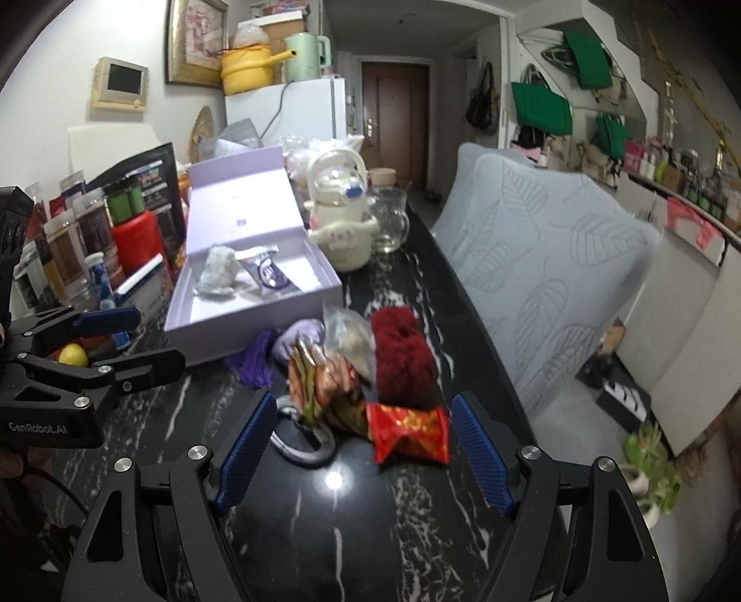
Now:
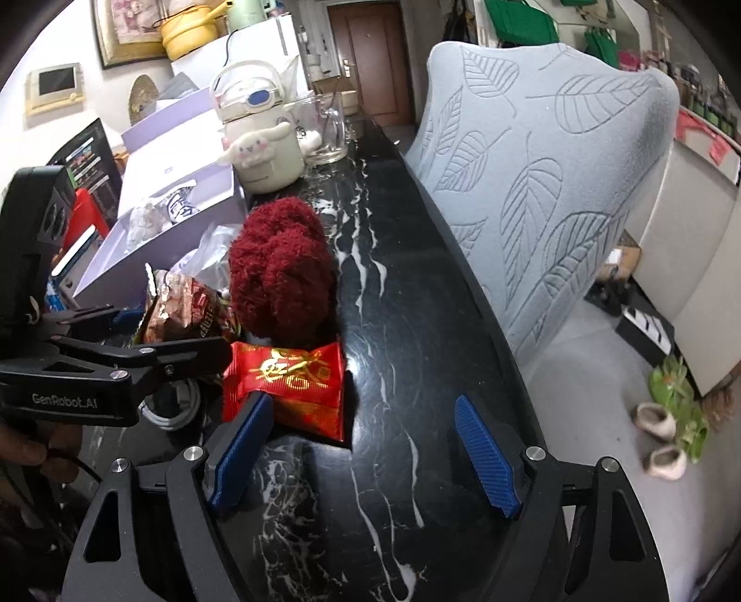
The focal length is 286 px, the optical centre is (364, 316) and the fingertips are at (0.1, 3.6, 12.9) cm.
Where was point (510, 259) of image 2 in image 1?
[521, 351]
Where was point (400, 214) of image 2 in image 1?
[451, 313]
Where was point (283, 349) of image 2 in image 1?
[411, 409]
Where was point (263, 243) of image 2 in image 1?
[400, 342]
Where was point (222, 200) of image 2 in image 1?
[331, 286]
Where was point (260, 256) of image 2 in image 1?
[405, 353]
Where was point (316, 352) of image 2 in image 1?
[431, 412]
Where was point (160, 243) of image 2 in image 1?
[271, 309]
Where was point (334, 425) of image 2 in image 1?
[442, 455]
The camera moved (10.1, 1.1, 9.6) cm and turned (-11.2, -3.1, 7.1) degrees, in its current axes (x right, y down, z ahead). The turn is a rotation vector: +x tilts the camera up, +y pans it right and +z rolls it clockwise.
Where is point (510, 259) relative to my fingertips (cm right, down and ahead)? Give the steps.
Match in image 1: (521, 351)
Lens distortion: too large to triangulate
Depth by eye ≈ 28.6 cm
Right of the camera ≈ 16.3 cm
Down from the camera ≈ -6.4 cm
From the fingertips = (right, down, depth) - fingertips = (16.3, -6.4, 28.6) - (0.1, 3.6, 12.9) = (16.2, -10.0, 15.7) cm
Between the fingers? no
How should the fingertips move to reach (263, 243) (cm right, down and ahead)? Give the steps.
Match in image 1: (400, 342)
Lens distortion: small
Corrected for the turn = (400, 342) rotated by (11.2, 3.1, -7.1) degrees = (415, 280)
Parallax in x = 415 - 263 = 152 px
Pixels from centre = 415 - 364 = 51 px
Depth = (focal length × move right - pixels from centre × move ahead) / parallax = (286 × 10.1 - 51 × 9.6) / 152 = (2888.6 - 489.6) / 152 = 2399 / 152 = 15.8 cm
Right of the camera ≈ -6.0 cm
Down from the camera ≈ -4.3 cm
From the fingertips = (right, down, depth) - fingertips = (-6.0, -4.3, 15.8) - (0.1, 3.6, 12.9) = (-6.1, -7.9, 2.9) cm
Between the fingers? no
